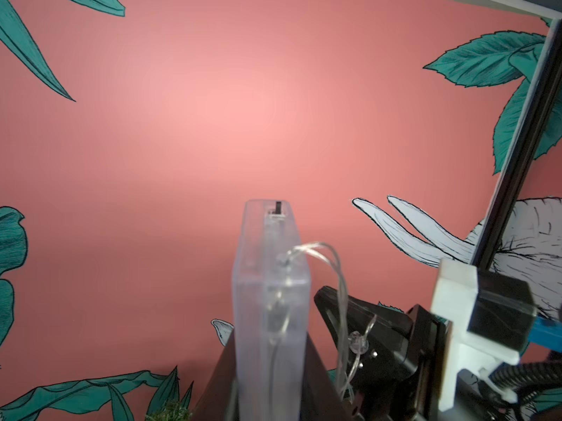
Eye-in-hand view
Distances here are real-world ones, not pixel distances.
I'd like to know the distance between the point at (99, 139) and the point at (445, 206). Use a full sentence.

The actual distance between the point at (99, 139) and the point at (445, 206) is close to 77 centimetres.

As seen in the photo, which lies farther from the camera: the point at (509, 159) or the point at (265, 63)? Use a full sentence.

Between the point at (509, 159) and the point at (265, 63), the more distant from the lens is the point at (509, 159).

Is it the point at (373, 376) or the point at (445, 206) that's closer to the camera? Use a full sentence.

Checking the point at (373, 376) against the point at (445, 206), the one with less depth is the point at (373, 376).

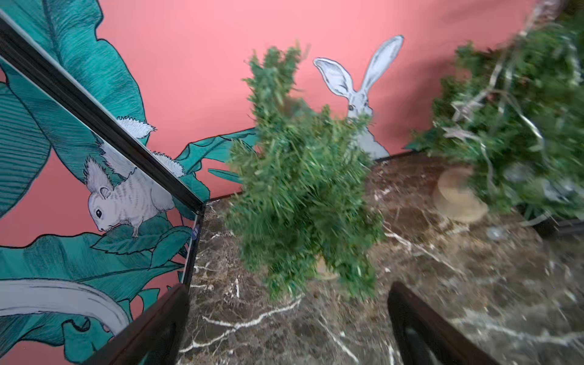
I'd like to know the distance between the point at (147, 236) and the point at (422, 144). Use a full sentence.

The actual distance between the point at (147, 236) and the point at (422, 144) is close to 61 centimetres.

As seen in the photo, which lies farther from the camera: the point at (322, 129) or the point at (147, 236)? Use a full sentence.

Between the point at (322, 129) and the point at (147, 236), the more distant from the lens is the point at (147, 236).

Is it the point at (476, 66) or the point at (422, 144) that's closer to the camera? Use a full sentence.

Checking the point at (476, 66) against the point at (422, 144), the one with less depth is the point at (476, 66).

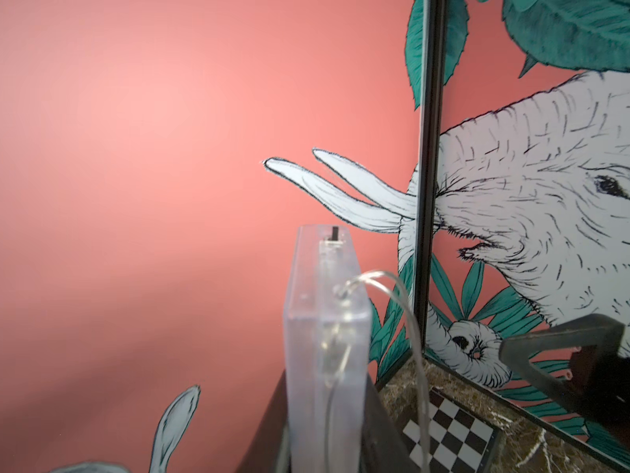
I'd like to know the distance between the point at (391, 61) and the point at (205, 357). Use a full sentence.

The actual distance between the point at (391, 61) and the point at (205, 357) is close to 59 centimetres.

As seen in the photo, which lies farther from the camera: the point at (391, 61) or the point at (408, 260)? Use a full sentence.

Between the point at (391, 61) and the point at (408, 260), the more distant from the lens is the point at (408, 260).

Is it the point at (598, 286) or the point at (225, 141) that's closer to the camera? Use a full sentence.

Checking the point at (598, 286) against the point at (225, 141), the one with less depth is the point at (225, 141).

